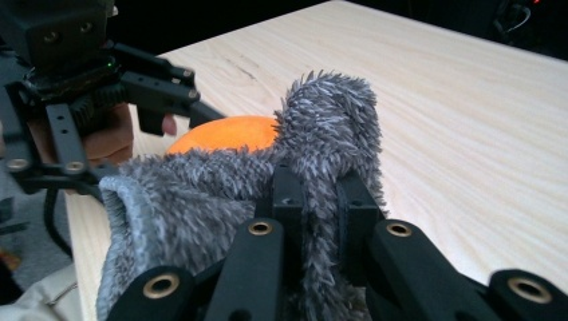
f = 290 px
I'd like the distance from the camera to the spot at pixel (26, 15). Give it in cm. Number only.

15

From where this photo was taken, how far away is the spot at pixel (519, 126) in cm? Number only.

30

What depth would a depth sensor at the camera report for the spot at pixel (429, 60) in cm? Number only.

42

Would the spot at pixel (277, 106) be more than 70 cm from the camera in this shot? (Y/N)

N

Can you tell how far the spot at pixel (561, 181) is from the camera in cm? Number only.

25

